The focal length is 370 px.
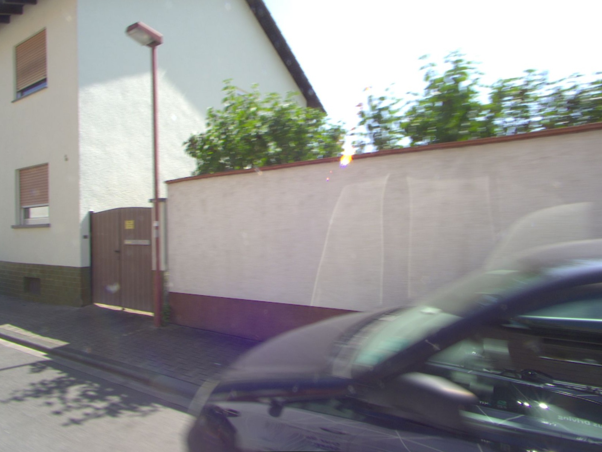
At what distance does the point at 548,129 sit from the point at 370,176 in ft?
6.02

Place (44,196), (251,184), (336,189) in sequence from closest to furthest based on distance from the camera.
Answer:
(336,189) → (251,184) → (44,196)

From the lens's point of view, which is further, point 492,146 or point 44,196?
point 44,196

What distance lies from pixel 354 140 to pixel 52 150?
260 inches

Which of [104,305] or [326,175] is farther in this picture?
[104,305]

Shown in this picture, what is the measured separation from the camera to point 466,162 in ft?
12.1

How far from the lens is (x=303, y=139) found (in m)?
5.01

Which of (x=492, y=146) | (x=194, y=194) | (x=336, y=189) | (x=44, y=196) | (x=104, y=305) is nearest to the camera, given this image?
(x=492, y=146)

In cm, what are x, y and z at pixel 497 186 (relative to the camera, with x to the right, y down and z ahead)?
(188, -36, 355)

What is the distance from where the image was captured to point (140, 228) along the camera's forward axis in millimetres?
6454

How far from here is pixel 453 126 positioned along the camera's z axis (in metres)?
3.81

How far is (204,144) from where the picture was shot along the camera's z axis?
596 cm

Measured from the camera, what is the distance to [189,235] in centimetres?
557

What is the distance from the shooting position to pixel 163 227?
5880mm

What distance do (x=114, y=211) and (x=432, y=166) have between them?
18.9 ft

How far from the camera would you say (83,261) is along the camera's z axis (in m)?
7.16

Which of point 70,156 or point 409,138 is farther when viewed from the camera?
point 70,156

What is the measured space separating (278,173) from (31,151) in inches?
267

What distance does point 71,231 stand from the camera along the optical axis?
734cm

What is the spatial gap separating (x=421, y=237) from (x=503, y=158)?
1.05 meters

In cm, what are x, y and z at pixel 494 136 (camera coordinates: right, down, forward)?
(203, -90, 390)

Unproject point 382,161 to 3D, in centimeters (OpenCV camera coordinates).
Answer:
(90, -69, 411)

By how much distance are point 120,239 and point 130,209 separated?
2.14 ft
